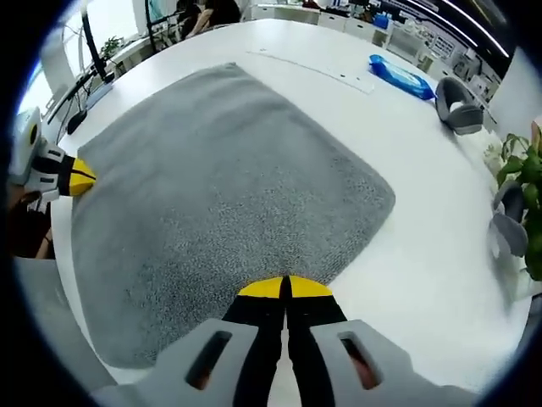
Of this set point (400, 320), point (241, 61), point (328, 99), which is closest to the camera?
point (400, 320)

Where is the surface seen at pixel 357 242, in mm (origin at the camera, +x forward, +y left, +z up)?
(129, -61, -35)

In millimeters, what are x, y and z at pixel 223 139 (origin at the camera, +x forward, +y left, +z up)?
(169, 57, 59)

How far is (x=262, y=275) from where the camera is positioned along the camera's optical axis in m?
0.117

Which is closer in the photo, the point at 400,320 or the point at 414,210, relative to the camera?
the point at 400,320

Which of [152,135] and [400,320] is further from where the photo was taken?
[152,135]

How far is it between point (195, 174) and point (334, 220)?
5.05 inches

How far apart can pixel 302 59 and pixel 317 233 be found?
0.348m

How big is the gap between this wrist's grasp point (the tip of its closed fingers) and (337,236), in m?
0.042

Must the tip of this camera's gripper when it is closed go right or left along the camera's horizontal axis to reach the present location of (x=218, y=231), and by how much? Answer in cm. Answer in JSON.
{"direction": "left", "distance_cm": 5.9}

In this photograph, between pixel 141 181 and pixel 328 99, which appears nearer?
pixel 141 181

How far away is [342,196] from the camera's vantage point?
145 millimetres

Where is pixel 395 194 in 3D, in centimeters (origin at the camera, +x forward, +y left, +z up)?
(15.1, -11.3, 0.3)

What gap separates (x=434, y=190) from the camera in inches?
6.46

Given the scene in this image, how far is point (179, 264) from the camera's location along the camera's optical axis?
0.116 metres

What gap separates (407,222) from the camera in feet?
0.473

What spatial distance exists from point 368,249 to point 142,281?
19.6 centimetres

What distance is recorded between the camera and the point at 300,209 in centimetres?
14.0

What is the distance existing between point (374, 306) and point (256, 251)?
10.8cm

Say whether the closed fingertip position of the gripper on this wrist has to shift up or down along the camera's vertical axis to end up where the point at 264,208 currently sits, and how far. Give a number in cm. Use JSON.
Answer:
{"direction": "up", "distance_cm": 4.7}

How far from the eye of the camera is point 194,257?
0.394 ft

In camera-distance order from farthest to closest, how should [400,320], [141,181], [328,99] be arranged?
[328,99] > [141,181] > [400,320]

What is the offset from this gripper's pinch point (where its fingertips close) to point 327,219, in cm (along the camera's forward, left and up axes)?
(0.9, -2.5, 3.9)

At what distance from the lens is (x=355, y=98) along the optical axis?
0.746 ft

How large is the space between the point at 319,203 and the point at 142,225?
6.29 inches

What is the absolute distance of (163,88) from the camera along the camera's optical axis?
0.223 m

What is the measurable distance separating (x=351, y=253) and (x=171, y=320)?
0.503ft
